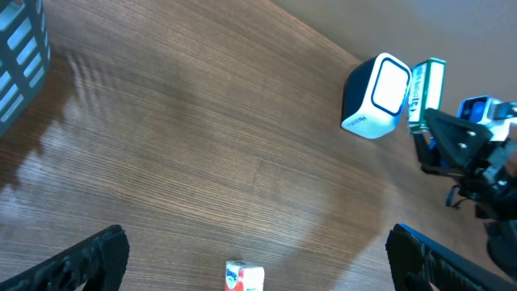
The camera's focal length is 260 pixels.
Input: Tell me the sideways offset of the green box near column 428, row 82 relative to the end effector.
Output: The lateral offset of the green box from the gripper fingertips is 22.8 cm right.
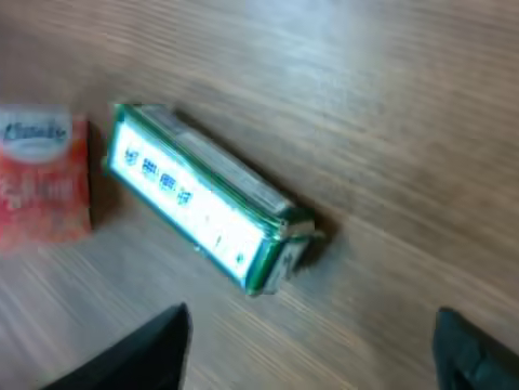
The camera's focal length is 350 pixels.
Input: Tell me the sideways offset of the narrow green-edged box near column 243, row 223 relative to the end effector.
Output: The lateral offset of the narrow green-edged box from the gripper fingertips is 2.3 cm left.
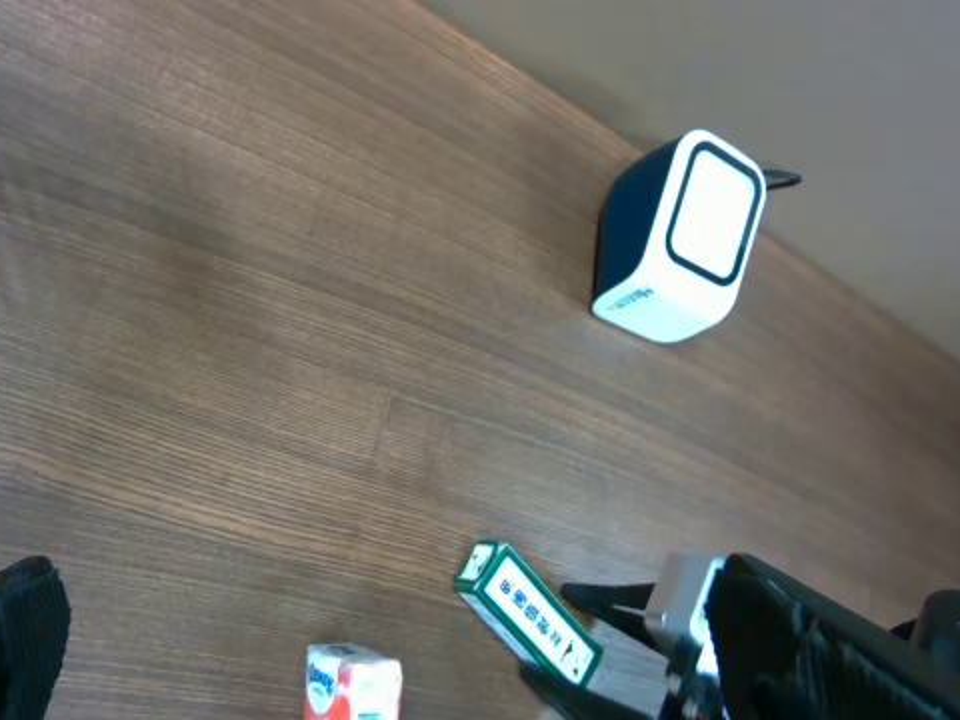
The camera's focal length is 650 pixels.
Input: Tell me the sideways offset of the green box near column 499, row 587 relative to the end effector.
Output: The lateral offset of the green box from the gripper fingertips is 6.0 cm right.
